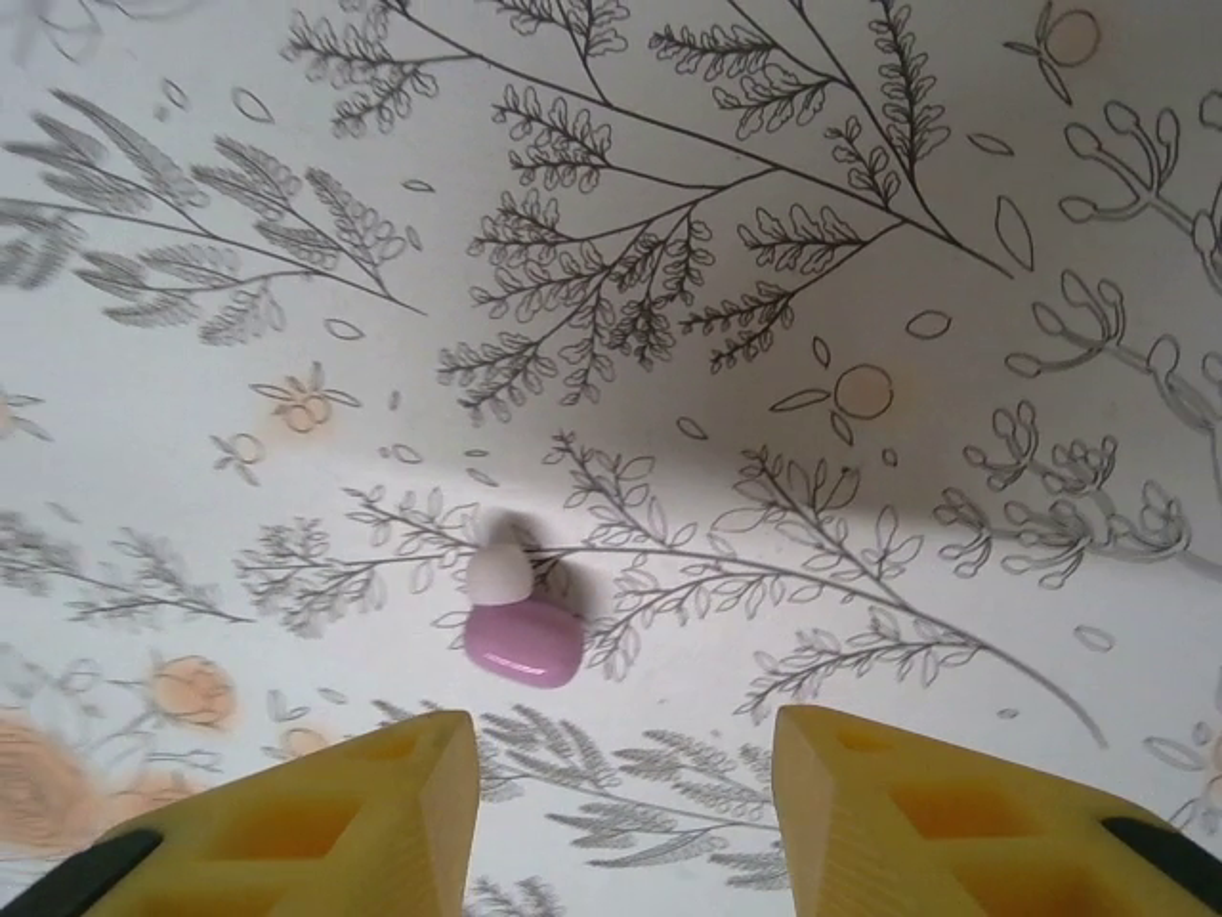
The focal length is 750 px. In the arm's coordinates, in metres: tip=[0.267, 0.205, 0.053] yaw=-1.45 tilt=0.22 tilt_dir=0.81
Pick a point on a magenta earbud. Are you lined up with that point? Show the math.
Magenta earbud: at (524, 639)
Spot straight below the gripper: (655, 596)
Offset right in the picture ≈ -0.020 m
Offset up in the picture ≈ -0.003 m
Picture right, in the arm's axes = (cos(yaw), sin(yaw)) = (cos(-1.45), sin(-1.45)) = (0.121, -0.993)
Picture up, in the arm's axes = (-sin(yaw), cos(yaw)) = (0.993, 0.121)
Move = offset right × picture right + offset up × picture up = -0.020 × (0.121, -0.993) + (-0.003) × (0.993, 0.121) = (-0.005, 0.019) m
Goal = tip + move = (0.267, 0.205) + (-0.005, 0.019) = (0.262, 0.224) m
Distance to move = √((-0.005)² + 0.019²) = 0.01965 m
Lined up (within 0.02 m)? 0.01965 < 0.02, so yes
